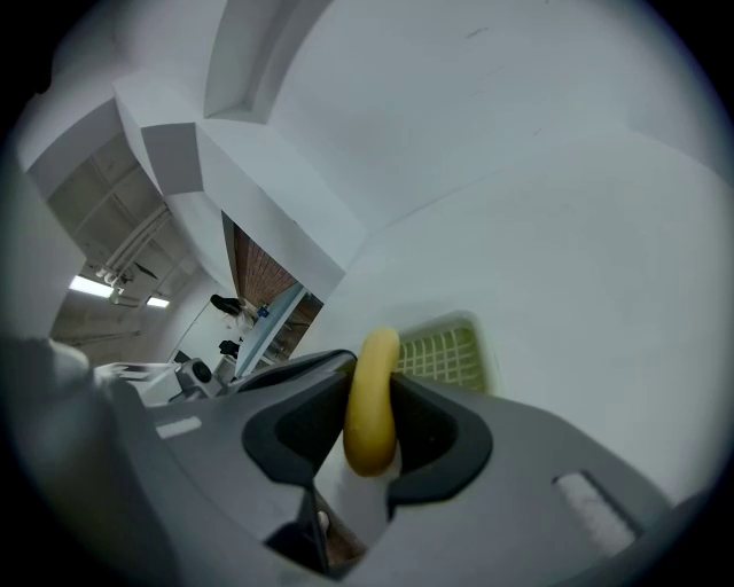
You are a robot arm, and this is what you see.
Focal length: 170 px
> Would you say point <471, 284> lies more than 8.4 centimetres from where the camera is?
yes
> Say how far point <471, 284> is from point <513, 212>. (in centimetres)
14.7 centimetres
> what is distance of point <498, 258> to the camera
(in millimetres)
180 millimetres
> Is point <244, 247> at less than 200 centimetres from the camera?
yes
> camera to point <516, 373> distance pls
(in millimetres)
96 millimetres
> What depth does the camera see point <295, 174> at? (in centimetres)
46.1 centimetres
